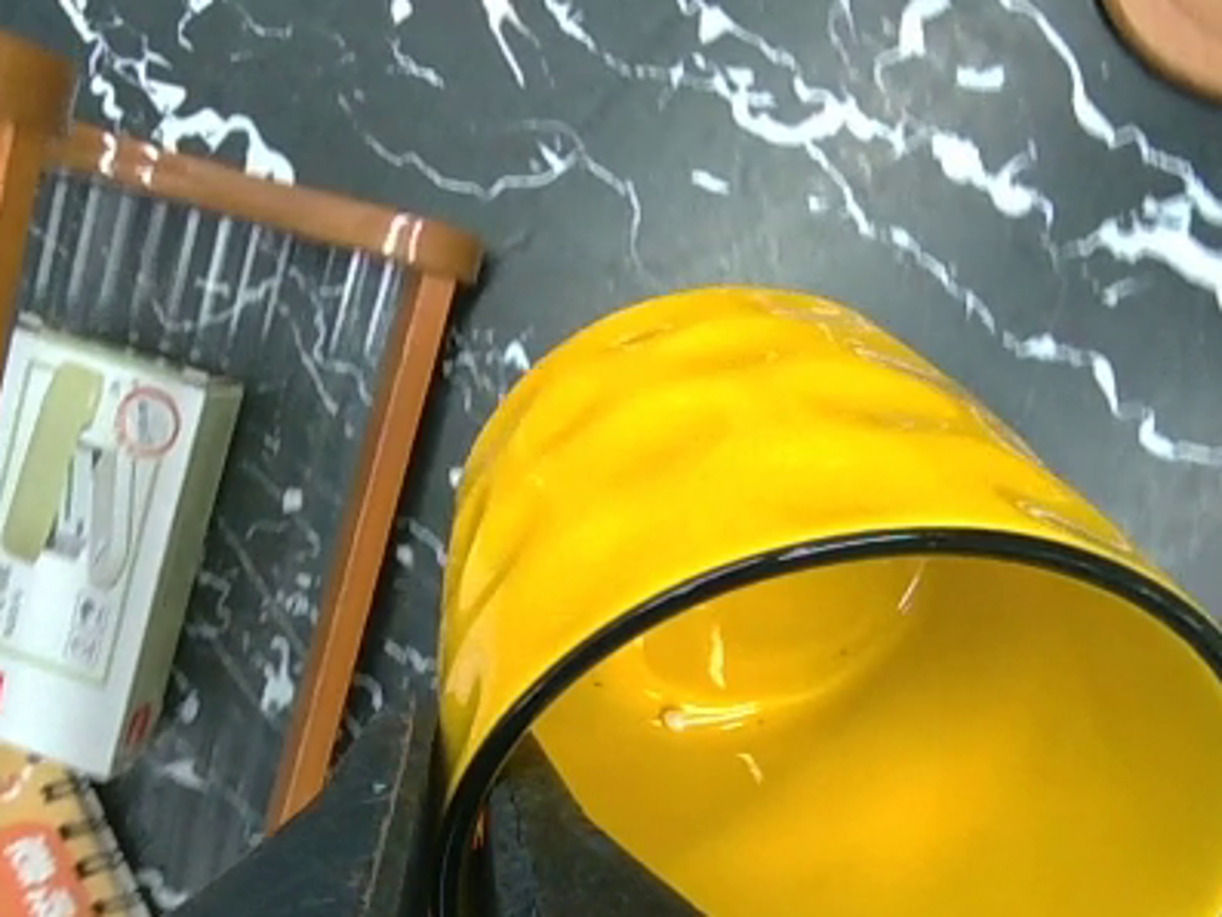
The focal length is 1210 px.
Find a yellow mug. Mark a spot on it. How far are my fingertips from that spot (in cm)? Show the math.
Where the fingertips would meet: at (458, 728), depth ≈ 14.9 cm
Yellow mug: at (820, 644), depth ≈ 18.9 cm
Ahead = object depth − fingertip depth = 18.9 − 14.9 = 4.0 cm
Right of the fingertips ≈ 5.6 cm
Down from the fingertips ≈ -0.8 cm
Distance = √(ahead² + right² + down²) = √(4.0² + 5.6² + (-0.8)²) = 6.9 cm
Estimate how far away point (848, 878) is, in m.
0.170
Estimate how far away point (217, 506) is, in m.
0.352
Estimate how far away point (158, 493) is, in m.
0.309
